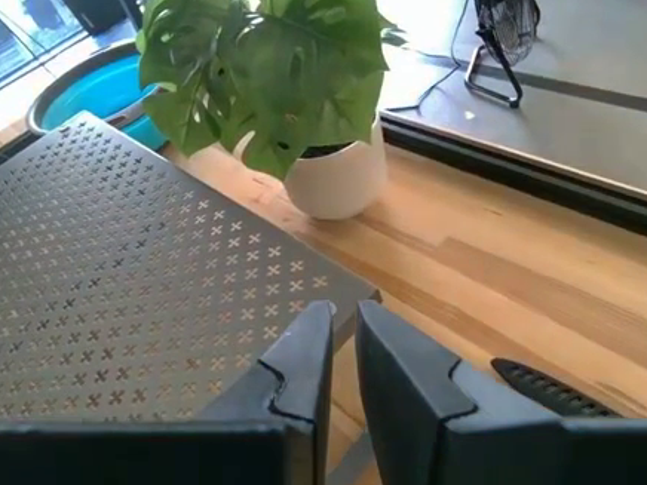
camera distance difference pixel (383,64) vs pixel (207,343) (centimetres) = 5.2
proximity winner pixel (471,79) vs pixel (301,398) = pixel (301,398)
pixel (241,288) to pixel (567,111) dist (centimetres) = 179.9
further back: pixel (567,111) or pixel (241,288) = pixel (567,111)
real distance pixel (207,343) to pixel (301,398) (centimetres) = 15.4
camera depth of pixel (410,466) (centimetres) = 7.2
